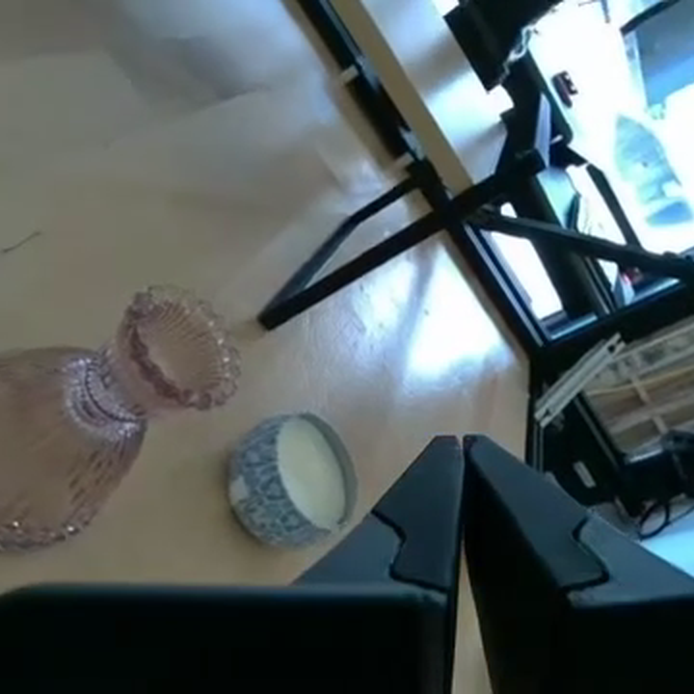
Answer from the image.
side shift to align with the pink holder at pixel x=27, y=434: 12.4 centimetres left
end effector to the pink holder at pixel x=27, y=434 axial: 7.3 centimetres
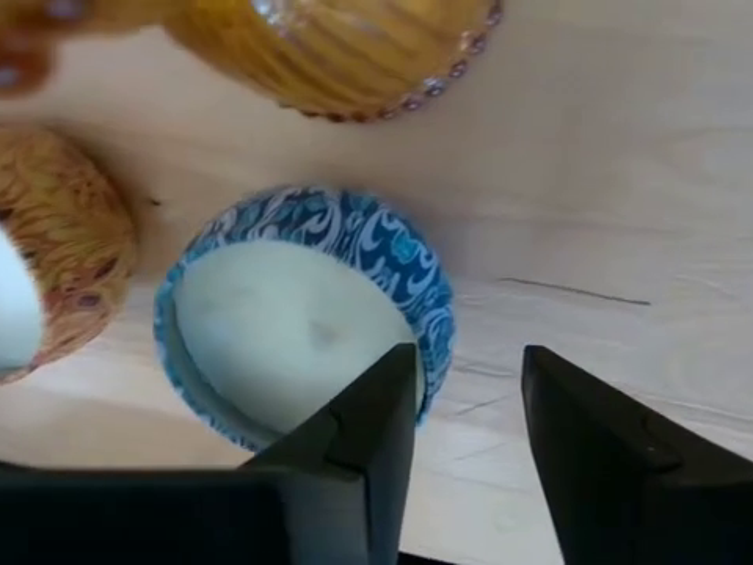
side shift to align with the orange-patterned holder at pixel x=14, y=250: 9.5 centimetres left
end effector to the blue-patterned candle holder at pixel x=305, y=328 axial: 0.7 centimetres
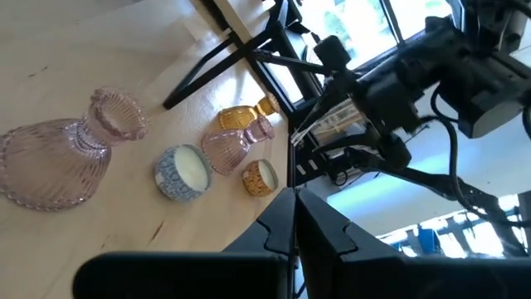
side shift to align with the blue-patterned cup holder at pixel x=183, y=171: 9.8 centimetres left
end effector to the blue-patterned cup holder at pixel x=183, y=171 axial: 15.7 centimetres
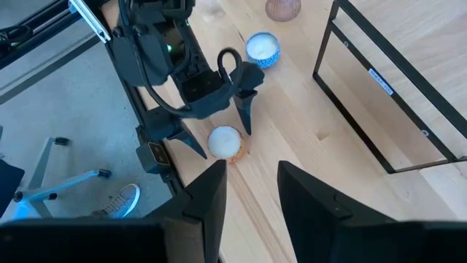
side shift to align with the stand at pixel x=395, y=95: 16.5 centimetres right
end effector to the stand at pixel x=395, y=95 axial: 15.7 centimetres
